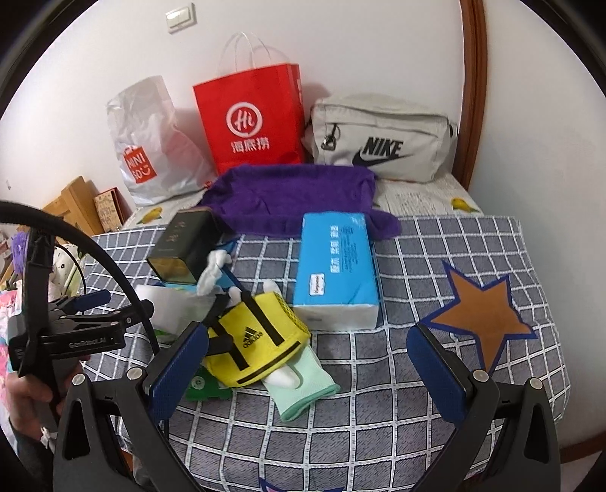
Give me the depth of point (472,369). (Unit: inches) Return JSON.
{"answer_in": 7.7}
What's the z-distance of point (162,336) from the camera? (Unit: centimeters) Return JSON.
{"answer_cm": 24.6}
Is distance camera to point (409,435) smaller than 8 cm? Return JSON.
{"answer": false}
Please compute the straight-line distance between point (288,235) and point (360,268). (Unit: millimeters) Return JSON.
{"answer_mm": 164}
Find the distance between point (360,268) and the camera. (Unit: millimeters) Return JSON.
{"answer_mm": 251}
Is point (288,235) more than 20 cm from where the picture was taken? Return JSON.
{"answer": true}
